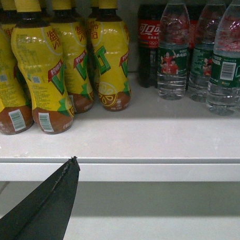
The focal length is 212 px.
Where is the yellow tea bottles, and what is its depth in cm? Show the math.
Location: (46, 78)
Edge pixels: (20, 71), (63, 58)
Apparent span = √((63 − 20)² + (71 − 58)²) = 45 px
Real span ≈ 6.3 cm
Depth = focal length × real span ÷ apparent span = 212 × 6.3 ÷ 45 = 29.7 cm
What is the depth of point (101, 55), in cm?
37.0
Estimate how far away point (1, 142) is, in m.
0.345
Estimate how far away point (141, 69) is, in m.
0.520
